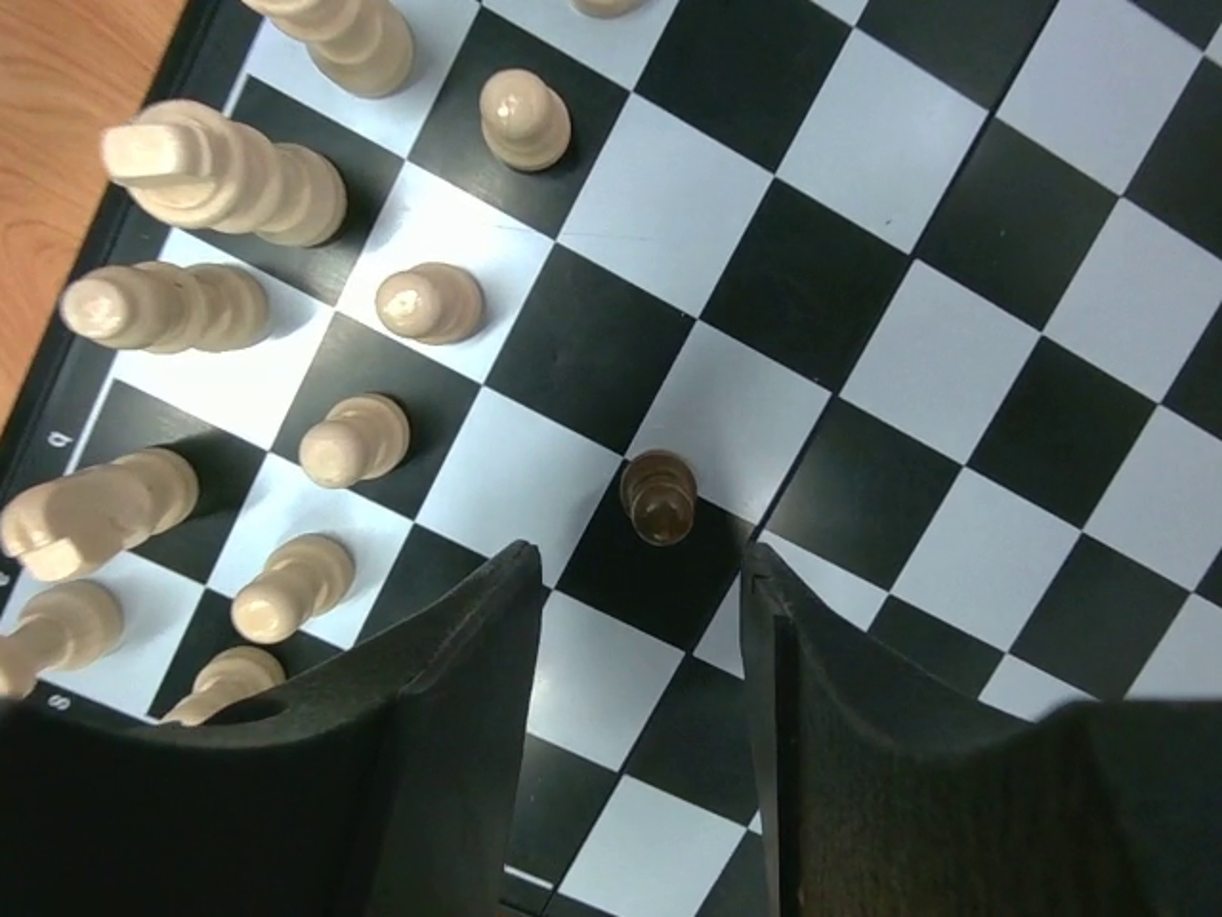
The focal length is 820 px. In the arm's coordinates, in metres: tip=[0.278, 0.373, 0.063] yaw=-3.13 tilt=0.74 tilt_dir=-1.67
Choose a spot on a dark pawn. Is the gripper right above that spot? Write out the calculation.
Dark pawn: at (659, 482)
Where the gripper would land: (633, 534)
Gap right in the picture ≈ 0.003 m
Gap up in the picture ≈ 0.014 m
Picture right, in the arm's axes = (cos(yaw), sin(yaw)) = (cos(-3.13), sin(-3.13)) = (-1.000, -0.012)
Picture up, in the arm's axes = (-sin(yaw), cos(yaw)) = (0.012, -1.000)
Move = gap right × picture right + gap up × picture up = 0.003 × (-1.000, -0.012) + 0.014 × (0.012, -1.000) = (-0.003, -0.014) m
Target = tip + move = (0.278, 0.373) + (-0.003, -0.014) = (0.275, 0.359) m
Distance to move = √((-0.003)² + (-0.014)²) = 0.014 m
Lined up (within 0.02 m)? 0.014 < 0.02, so yes
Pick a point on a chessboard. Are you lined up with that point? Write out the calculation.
Chessboard: at (902, 268)
Where the gripper would land: (633, 534)
Gap right in the picture ≈ 0.054 m
Gap up in the picture ≈ 0.053 m
Picture right, in the arm's axes = (cos(yaw), sin(yaw)) = (cos(-3.13), sin(-3.13)) = (-1.000, -0.012)
Picture up, in the arm's axes = (-sin(yaw), cos(yaw)) = (0.012, -1.000)
Move = gap right × picture right + gap up × picture up = 0.054 × (-1.000, -0.012) + 0.053 × (0.012, -1.000) = (-0.053, -0.054) m
Target = tip + move = (0.278, 0.373) + (-0.053, -0.054) = (0.225, 0.319) m
Distance to move = √((-0.053)² + (-0.054)²) = 0.076 m
Lined up (within 0.02 m)? 0.076 ≥ 0.02, so no
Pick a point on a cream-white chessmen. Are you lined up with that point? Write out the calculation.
Cream-white chessmen: at (205, 172)
Where the gripper would land: (633, 534)
Gap right in the picture ≈ -0.057 m
Gap up in the picture ≈ 0.061 m
Picture right, in the arm's axes = (cos(yaw), sin(yaw)) = (cos(-3.13), sin(-3.13)) = (-1.000, -0.012)
Picture up, in the arm's axes = (-sin(yaw), cos(yaw)) = (0.012, -1.000)
Move = gap right × picture right + gap up × picture up = -0.057 × (-1.000, -0.012) + 0.061 × (0.012, -1.000) = (0.058, -0.060) m
Target = tip + move = (0.278, 0.373) + (0.058, -0.060) = (0.336, 0.313) m
Distance to move = √(0.058² + (-0.060)²) = 0.083 m
Lined up (within 0.02 m)? 0.083 ≥ 0.02, so no
